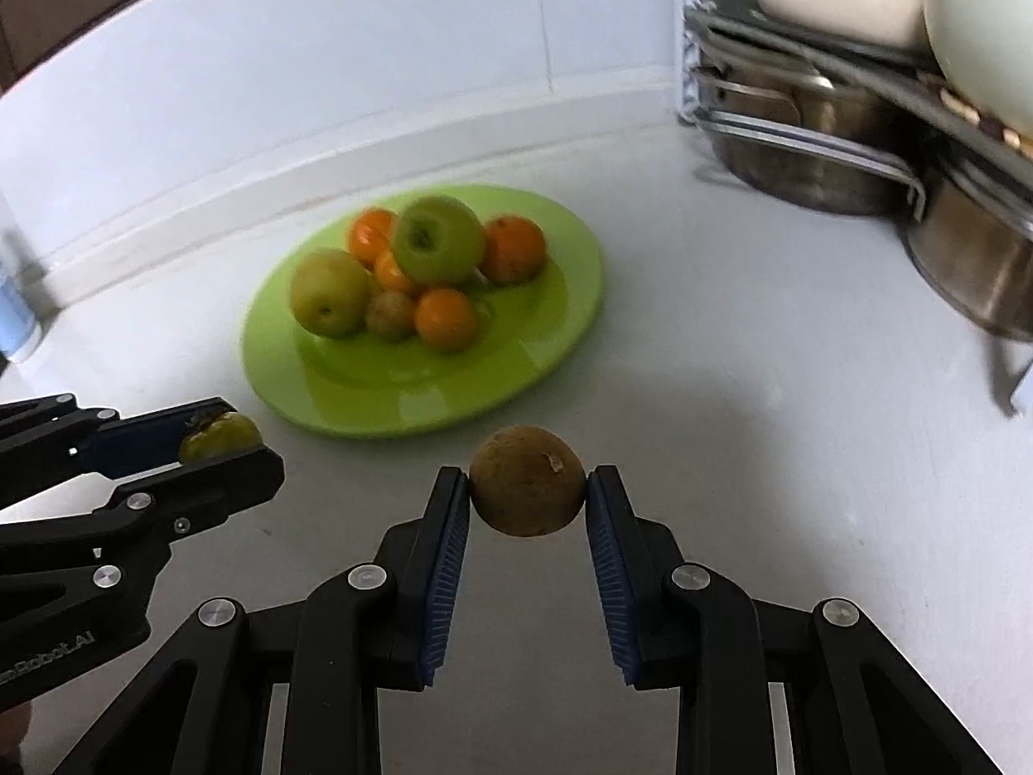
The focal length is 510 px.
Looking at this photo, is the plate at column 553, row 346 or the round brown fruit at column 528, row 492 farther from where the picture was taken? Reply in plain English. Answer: Out of the plate at column 553, row 346 and the round brown fruit at column 528, row 492, the one further from the camera is the plate.
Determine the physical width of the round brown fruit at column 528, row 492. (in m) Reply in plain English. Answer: For the round brown fruit at column 528, row 492, the width is 0.027 m.
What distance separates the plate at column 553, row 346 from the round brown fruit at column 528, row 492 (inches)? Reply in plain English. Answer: Straight-line distance, the plate at column 553, row 346 to the round brown fruit at column 528, row 492: 5.3 in.
